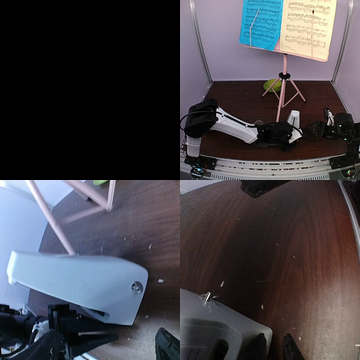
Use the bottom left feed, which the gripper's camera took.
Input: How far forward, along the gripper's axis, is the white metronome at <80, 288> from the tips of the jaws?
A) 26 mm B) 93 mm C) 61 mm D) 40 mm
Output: C
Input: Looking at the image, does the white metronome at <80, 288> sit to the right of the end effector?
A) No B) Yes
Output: A
